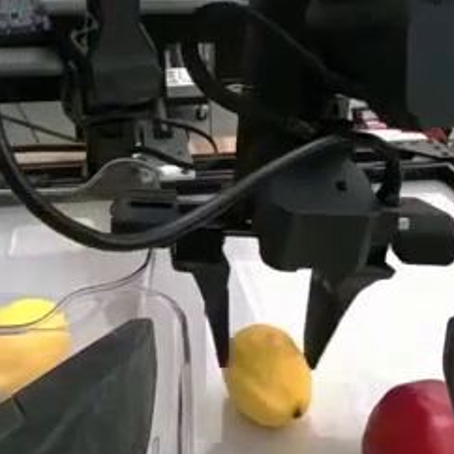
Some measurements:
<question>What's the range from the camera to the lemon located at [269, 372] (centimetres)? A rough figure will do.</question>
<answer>It's roughly 36 centimetres from the lens.</answer>
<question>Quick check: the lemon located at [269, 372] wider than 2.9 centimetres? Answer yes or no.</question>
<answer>Yes.</answer>
